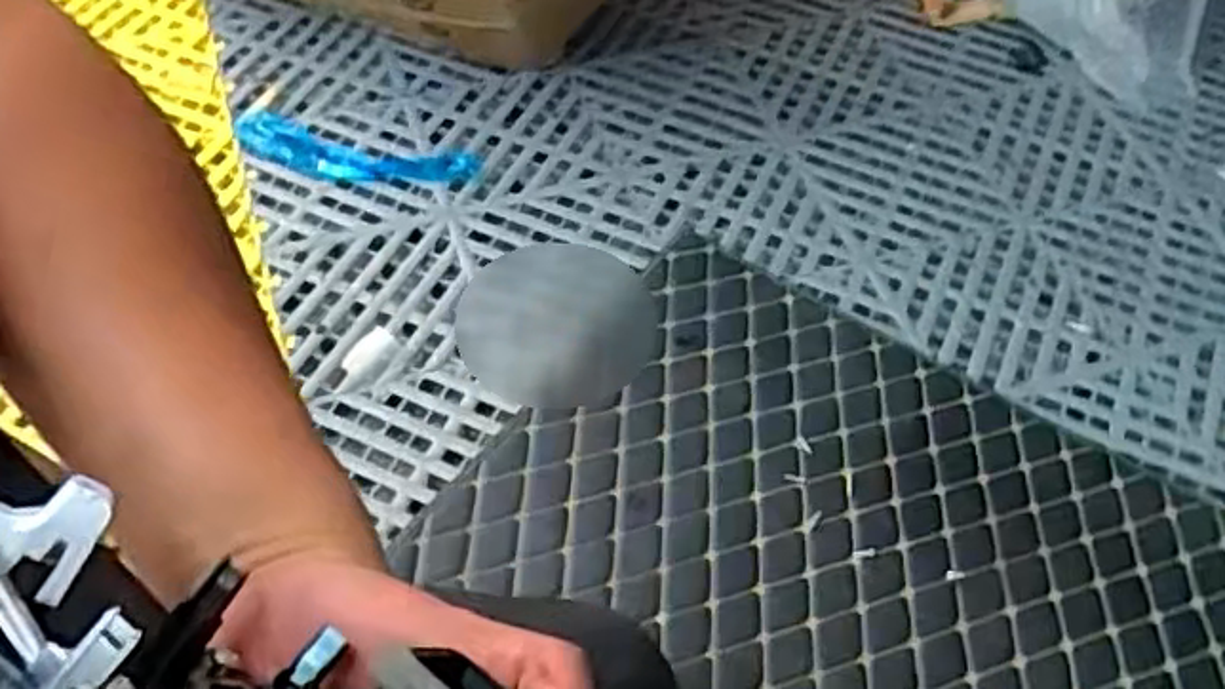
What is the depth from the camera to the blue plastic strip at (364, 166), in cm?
123.7
